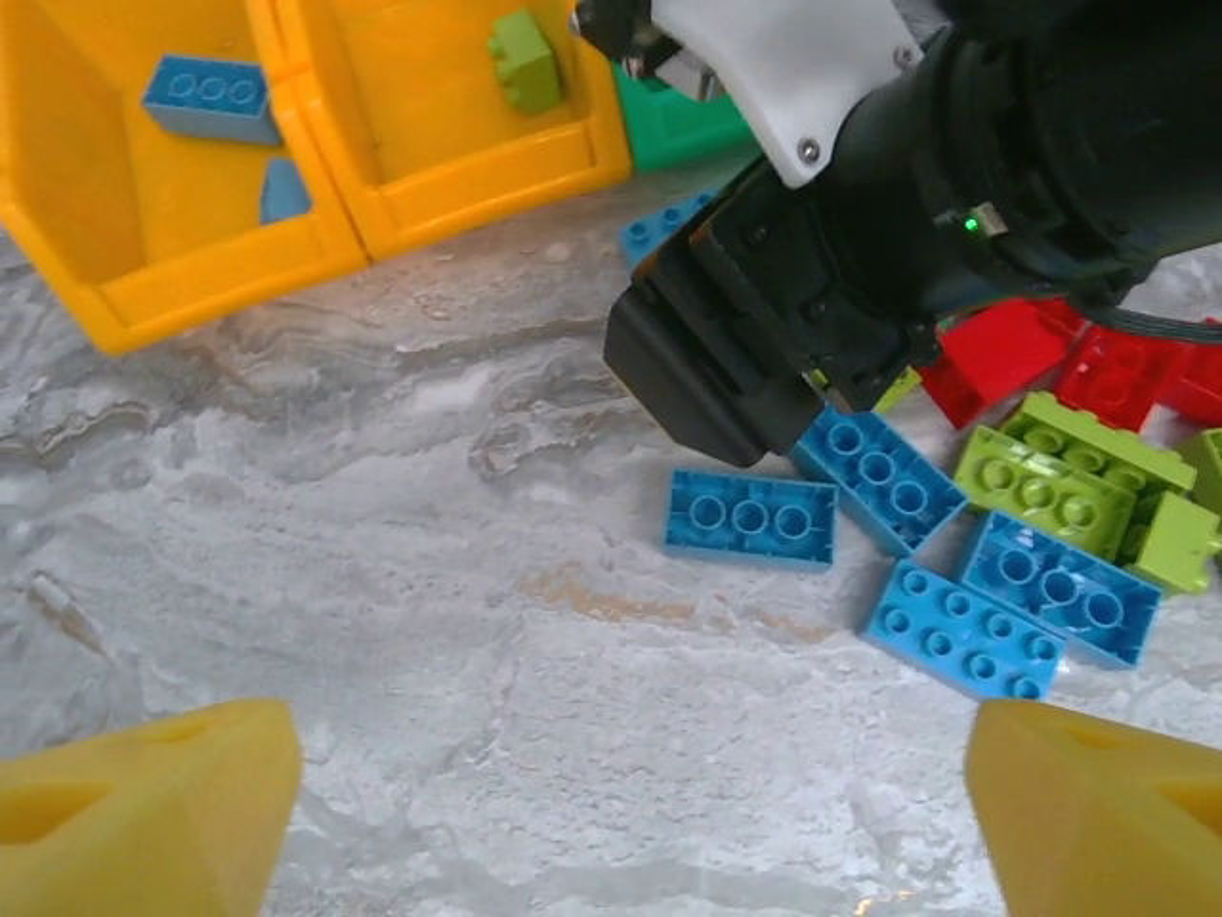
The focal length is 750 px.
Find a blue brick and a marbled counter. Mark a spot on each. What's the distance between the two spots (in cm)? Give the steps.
Blue brick: pixel (751, 518), depth ≈ 28.6 cm
Marbled counter: pixel (382, 574), depth ≈ 30.8 cm
Difference across the image ≈ 15.0 cm
Depth difference = 30.8 − 28.6 = 2.2 cm
Distance = √(difference across the image² + depth difference²) = √(15.0² + 2.2²) = 15.2 cm
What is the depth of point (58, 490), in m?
0.329
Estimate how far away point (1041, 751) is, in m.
0.077
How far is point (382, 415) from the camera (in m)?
0.330
